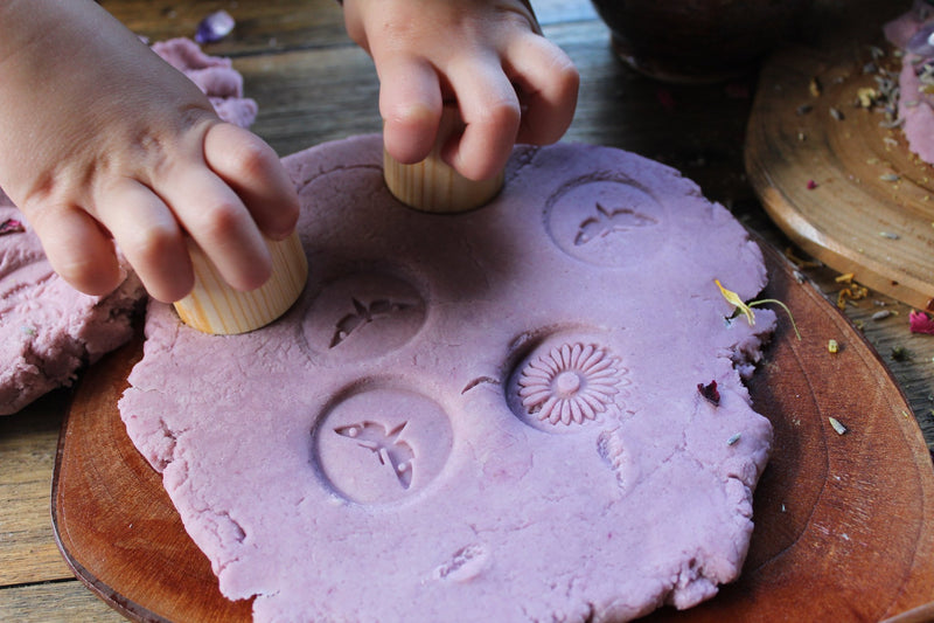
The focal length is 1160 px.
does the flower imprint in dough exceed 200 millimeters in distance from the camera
Yes
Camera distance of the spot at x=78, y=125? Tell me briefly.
Depth: 314 millimeters.
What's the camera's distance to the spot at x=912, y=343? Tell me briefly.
374 millimeters or so.
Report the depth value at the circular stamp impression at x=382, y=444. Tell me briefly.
326 millimeters.
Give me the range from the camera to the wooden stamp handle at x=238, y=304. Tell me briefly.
Estimated at 335 millimeters.
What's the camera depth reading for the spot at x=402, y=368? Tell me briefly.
335 millimeters from the camera.
